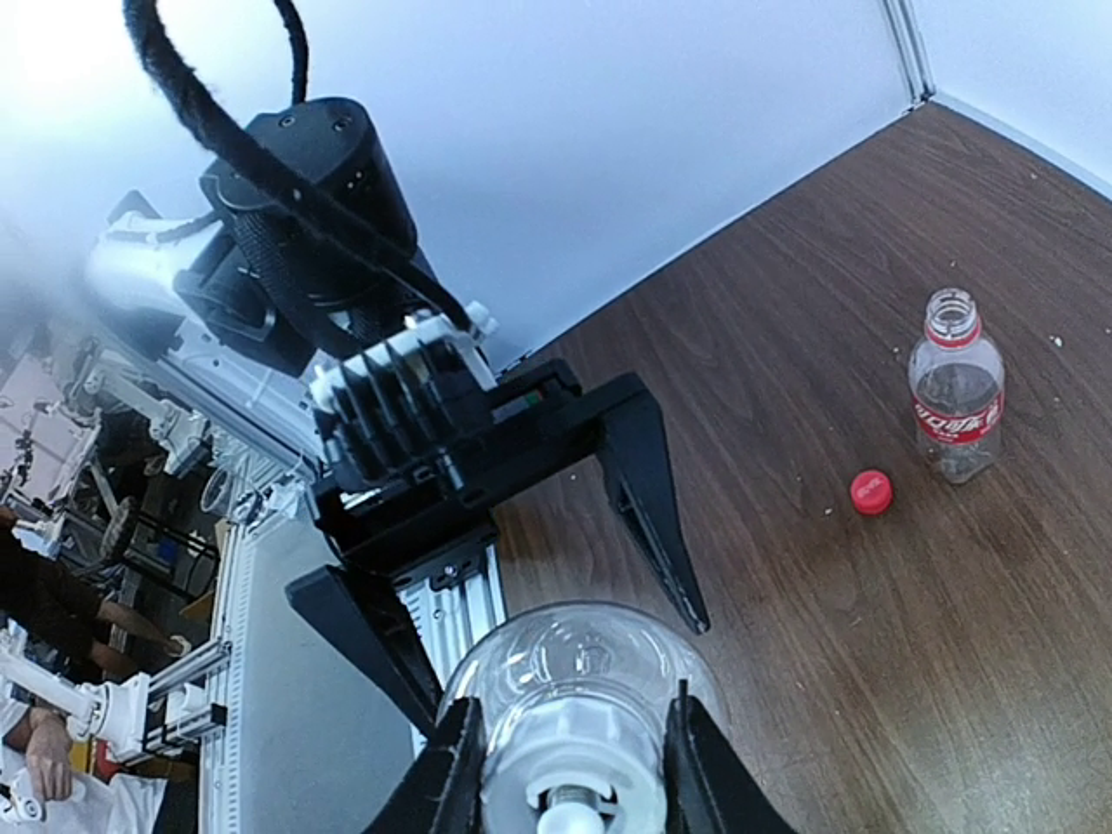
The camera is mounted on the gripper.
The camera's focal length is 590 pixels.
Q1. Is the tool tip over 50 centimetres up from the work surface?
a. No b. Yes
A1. a

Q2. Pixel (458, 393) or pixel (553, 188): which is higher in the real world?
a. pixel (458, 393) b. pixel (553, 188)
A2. a

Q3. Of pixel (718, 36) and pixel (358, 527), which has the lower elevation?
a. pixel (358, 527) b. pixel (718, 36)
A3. b

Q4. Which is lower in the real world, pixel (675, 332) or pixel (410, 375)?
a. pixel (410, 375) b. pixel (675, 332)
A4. b

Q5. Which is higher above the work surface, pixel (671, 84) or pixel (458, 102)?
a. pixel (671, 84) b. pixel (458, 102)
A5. b

